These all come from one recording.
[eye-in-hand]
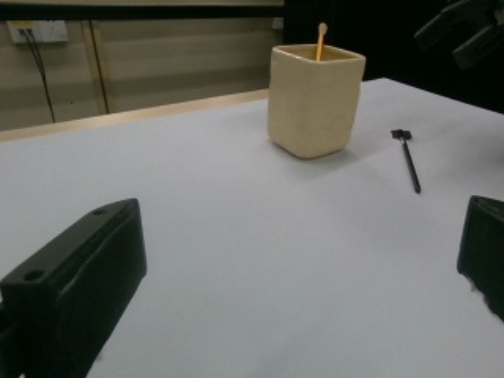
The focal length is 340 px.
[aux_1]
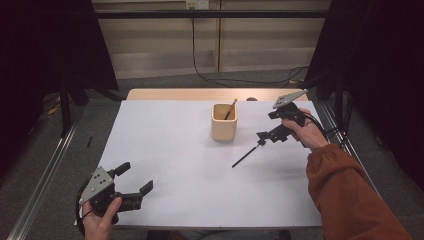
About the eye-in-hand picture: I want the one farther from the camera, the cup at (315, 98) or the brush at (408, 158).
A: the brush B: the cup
A
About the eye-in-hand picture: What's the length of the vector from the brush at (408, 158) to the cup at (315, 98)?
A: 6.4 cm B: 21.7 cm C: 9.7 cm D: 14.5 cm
D
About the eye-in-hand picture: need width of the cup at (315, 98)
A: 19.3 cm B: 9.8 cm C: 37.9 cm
B
